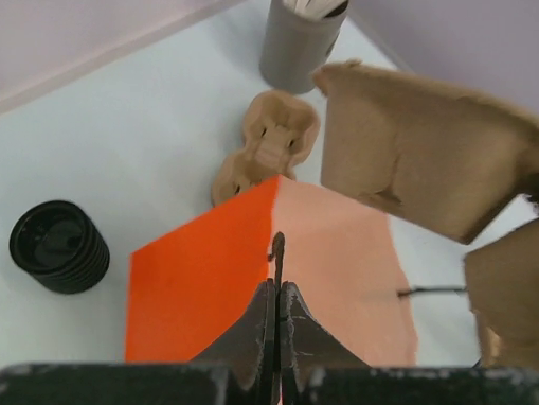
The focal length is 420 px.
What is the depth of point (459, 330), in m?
0.61
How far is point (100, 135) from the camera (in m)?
0.60
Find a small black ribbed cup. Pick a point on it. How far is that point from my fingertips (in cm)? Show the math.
Where the fingertips would meet: pixel (276, 285), depth ≈ 14.9 cm
Small black ribbed cup: pixel (58, 246), depth ≈ 47.3 cm
Forward = object depth − fingertip depth = 47.3 − 14.9 = 32.4 cm
Right of the fingertips ≈ -25.5 cm
Down from the fingertips ≈ -0.6 cm
Distance = √(forward² + right² + down²) = √(32.4² + (-25.5)² + (-0.6)²) = 41.2 cm
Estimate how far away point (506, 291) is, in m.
0.14
